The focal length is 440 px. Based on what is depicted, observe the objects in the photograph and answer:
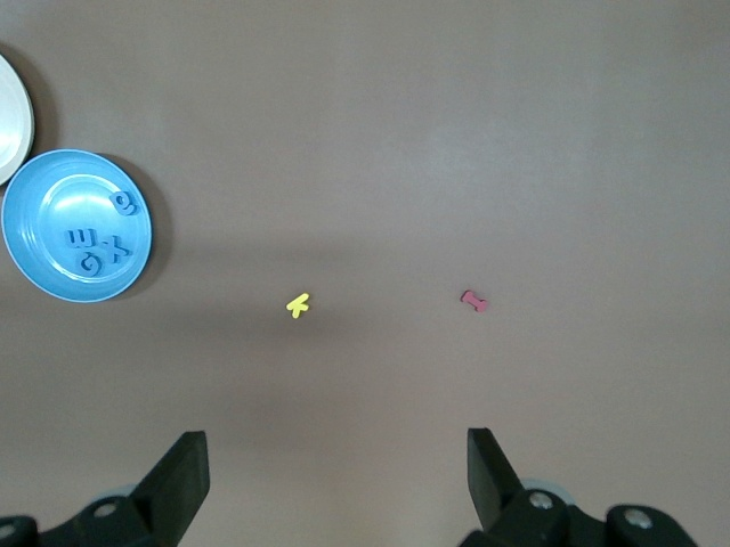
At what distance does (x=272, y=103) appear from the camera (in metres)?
0.552

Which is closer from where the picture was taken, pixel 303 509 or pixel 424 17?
pixel 424 17

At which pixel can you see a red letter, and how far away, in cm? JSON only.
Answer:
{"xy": [476, 301], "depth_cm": 57.9}

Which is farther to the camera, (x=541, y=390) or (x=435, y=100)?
(x=541, y=390)

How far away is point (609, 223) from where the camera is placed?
1.834 ft

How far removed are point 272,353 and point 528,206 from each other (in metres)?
0.392

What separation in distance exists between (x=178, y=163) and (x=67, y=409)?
1.303 feet

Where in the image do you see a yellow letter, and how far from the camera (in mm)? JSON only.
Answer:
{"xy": [298, 303], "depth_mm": 588}

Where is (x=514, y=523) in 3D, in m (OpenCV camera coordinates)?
(0.032, 0.055, 0.096)

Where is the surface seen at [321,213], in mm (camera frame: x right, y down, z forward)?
(-60, -80, 573)

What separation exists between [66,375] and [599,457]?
766 mm

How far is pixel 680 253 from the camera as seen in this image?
1.842 feet

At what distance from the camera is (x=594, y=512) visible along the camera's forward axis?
2.060 ft

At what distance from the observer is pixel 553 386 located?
0.599 meters

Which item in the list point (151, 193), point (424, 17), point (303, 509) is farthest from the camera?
point (303, 509)

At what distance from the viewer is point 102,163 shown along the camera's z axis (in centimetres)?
55.8

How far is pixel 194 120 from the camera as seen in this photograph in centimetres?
56.0

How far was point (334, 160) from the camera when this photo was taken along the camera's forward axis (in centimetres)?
56.1

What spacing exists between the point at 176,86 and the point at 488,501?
0.595 metres
